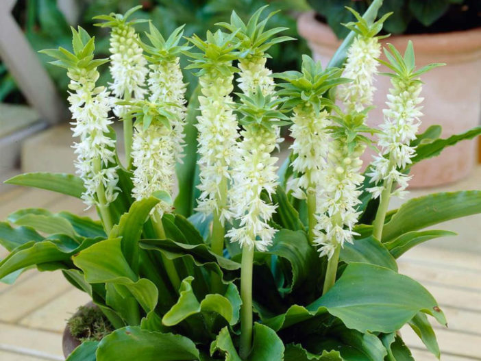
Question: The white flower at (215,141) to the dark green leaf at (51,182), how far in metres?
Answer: Roughly 0.32 m in a straight line.

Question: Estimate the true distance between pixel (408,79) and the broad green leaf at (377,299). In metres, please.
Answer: ~0.27 m

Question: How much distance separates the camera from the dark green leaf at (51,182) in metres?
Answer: About 1.44 m.

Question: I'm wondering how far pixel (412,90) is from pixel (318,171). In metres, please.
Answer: Looks like 0.14 m.

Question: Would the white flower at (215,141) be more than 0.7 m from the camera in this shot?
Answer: Yes

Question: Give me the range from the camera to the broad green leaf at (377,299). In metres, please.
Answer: 1.29 m from the camera.

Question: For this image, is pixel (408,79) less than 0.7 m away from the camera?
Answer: No

